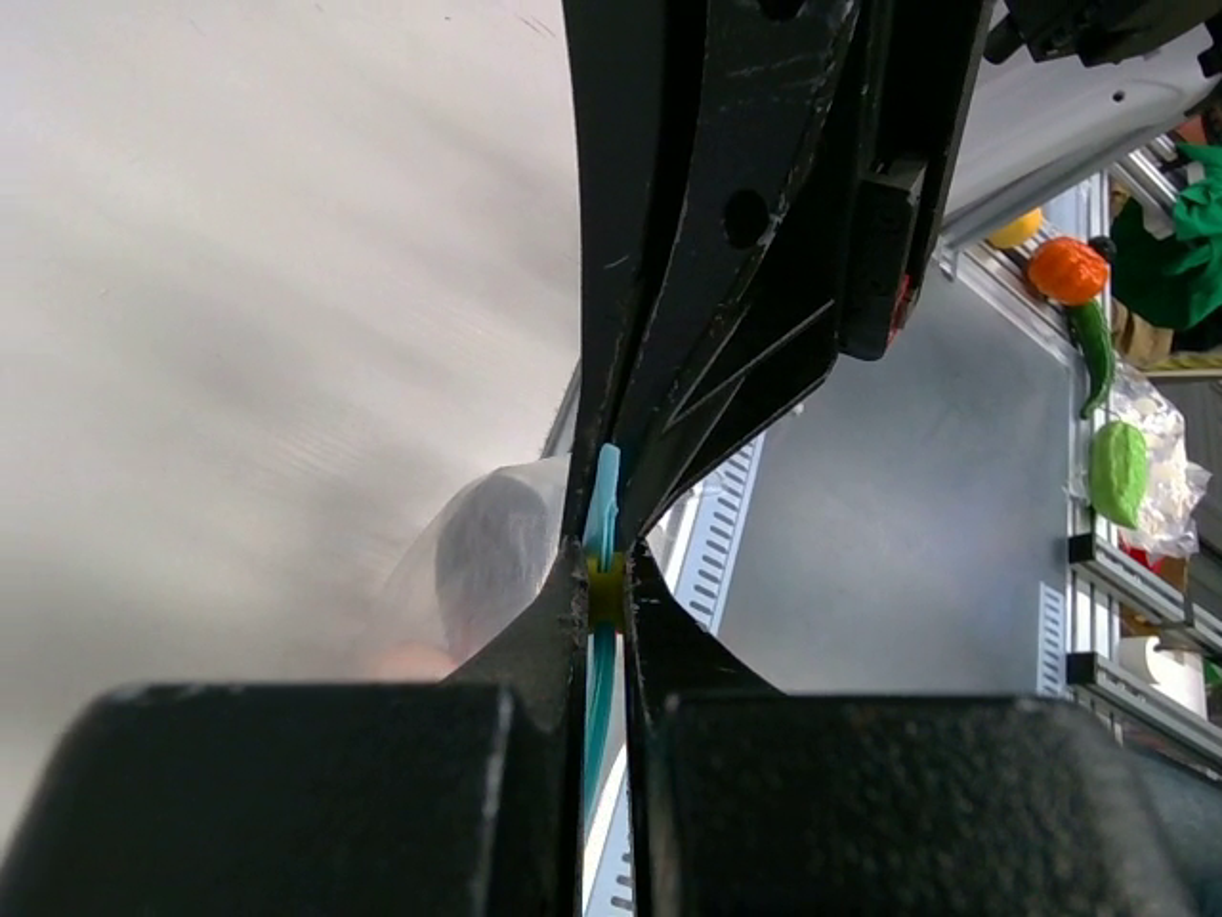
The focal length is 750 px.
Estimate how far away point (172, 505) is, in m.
0.362
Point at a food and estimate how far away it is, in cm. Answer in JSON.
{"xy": [1117, 447], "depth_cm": 77.2}
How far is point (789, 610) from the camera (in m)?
0.533
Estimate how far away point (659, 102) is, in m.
0.126
